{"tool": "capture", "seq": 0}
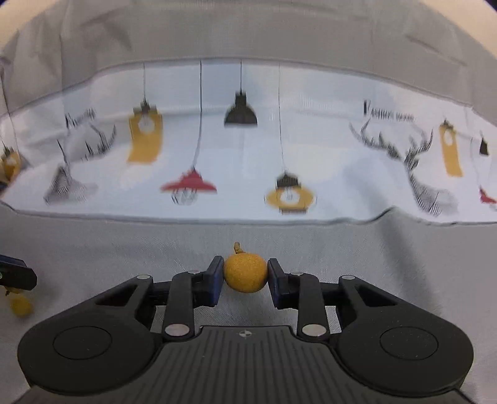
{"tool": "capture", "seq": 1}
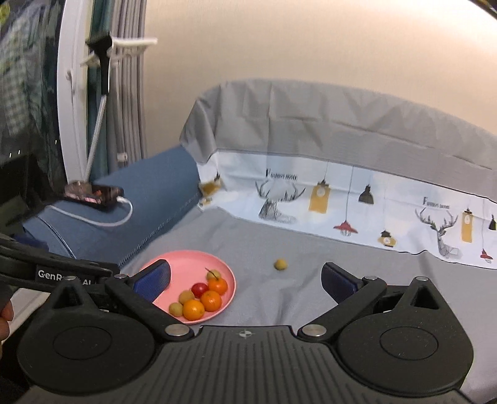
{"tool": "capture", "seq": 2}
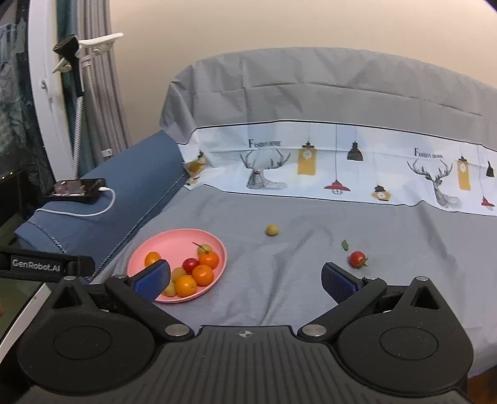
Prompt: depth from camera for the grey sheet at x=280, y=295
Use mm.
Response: Looks like 368 millimeters.

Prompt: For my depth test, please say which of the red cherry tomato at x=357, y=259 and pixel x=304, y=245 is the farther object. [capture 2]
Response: Farther: pixel x=304, y=245

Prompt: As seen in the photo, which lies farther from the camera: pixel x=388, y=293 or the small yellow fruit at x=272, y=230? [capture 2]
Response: I'd go with the small yellow fruit at x=272, y=230.

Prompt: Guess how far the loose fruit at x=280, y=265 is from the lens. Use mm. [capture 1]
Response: I'd estimate 515 millimeters.

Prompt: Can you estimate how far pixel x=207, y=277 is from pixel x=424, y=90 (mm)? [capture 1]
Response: ~1039 millimeters

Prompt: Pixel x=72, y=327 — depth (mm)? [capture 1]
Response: I'd estimate 47 millimeters.

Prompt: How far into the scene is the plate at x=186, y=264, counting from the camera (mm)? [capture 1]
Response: The depth is 492 millimeters.

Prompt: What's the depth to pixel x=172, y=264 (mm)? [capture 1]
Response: The depth is 483 millimeters.

